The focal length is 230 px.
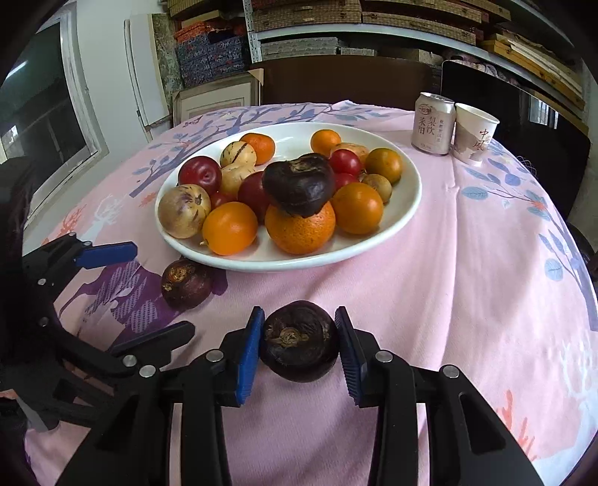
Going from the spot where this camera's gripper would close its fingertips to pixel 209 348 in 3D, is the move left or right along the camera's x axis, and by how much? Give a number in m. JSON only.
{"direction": "left", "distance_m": 0.059}

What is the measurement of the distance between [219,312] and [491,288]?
0.200 meters

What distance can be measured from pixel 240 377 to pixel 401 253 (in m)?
0.144

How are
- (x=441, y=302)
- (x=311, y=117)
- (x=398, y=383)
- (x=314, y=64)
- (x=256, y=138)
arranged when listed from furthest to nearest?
(x=314, y=64), (x=311, y=117), (x=256, y=138), (x=441, y=302), (x=398, y=383)

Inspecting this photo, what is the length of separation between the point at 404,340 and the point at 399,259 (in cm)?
6.3

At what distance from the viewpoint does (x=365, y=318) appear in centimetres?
13.4

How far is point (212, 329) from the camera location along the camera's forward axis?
0.139 metres

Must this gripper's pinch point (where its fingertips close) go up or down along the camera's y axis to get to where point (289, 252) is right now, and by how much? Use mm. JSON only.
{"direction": "up", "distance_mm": 38}

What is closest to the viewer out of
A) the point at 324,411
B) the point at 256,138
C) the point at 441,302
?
the point at 324,411

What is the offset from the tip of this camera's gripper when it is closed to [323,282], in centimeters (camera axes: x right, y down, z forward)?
(1.4, -1.8, 2.6)

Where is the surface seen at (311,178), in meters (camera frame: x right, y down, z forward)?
(0.006, -0.041, 0.117)

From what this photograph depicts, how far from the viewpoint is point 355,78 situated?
801mm

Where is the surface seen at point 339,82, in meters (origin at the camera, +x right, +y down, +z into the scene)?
(0.182, -0.800, 0.835)

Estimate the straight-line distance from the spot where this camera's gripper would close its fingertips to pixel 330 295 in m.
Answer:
0.028

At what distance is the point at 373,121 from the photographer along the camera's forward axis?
37.0cm

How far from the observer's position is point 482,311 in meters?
0.118

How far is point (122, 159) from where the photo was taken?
96.4cm

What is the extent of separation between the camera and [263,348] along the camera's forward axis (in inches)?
3.99

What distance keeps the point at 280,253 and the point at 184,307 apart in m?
0.079

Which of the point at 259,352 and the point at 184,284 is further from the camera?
the point at 184,284

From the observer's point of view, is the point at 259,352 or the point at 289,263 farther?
the point at 289,263

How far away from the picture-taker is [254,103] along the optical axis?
0.974m

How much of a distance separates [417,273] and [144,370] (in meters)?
0.170

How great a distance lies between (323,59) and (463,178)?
0.983 meters

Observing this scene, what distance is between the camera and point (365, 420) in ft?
0.303

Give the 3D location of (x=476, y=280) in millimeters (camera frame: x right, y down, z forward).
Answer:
(132, 20, 135)

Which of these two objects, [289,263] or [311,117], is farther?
[311,117]
